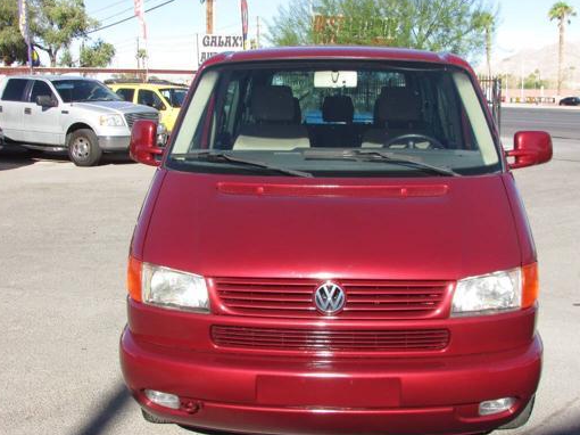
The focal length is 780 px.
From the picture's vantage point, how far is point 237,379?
3096 millimetres

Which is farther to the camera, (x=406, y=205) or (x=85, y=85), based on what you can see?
(x=85, y=85)

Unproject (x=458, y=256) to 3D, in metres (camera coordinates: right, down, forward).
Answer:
(0.70, 0.16, 3.20)

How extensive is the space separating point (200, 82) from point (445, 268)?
2.09 meters

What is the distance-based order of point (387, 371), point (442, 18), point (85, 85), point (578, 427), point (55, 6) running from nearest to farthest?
1. point (387, 371)
2. point (578, 427)
3. point (85, 85)
4. point (442, 18)
5. point (55, 6)

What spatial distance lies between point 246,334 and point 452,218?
3.41 feet

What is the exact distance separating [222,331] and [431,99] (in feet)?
7.18

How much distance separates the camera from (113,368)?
193 inches

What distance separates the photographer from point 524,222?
3540 millimetres

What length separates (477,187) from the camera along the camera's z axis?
365cm

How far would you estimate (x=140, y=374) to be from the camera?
328 centimetres

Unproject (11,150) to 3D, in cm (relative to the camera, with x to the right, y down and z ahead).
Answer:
(-695, -167, 1965)

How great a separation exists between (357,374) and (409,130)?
6.14 ft

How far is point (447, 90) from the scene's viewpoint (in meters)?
4.56

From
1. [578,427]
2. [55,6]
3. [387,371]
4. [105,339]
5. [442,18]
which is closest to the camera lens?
[387,371]

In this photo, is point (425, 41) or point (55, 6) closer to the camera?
point (425, 41)

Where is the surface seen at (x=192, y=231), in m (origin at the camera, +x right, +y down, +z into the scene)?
(-0.42, 0.06, 3.40)

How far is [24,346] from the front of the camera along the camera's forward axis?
5338mm

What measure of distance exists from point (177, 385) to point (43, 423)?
132 centimetres

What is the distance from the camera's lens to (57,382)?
4.68m

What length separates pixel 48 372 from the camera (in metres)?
4.83

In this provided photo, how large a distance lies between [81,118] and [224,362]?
14491mm

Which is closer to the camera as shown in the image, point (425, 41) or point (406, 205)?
point (406, 205)
